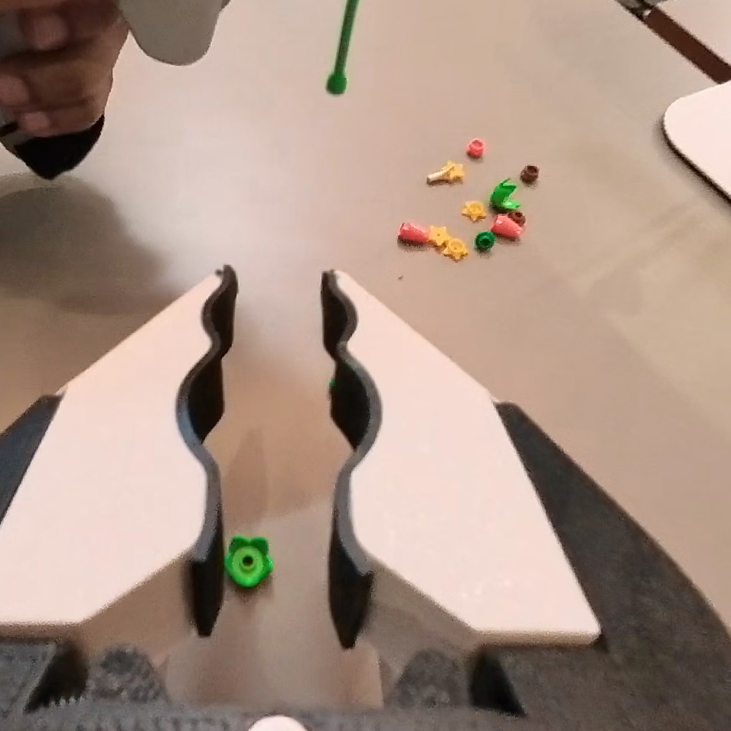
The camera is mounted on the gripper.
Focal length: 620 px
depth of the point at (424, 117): 294 millimetres
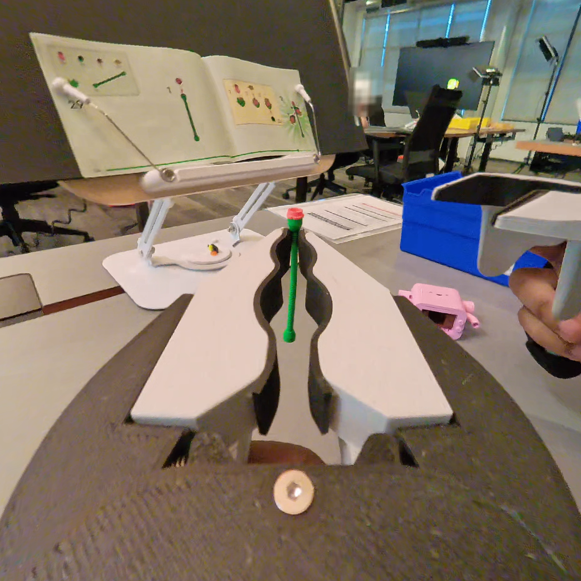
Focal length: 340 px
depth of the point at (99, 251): 469 millimetres
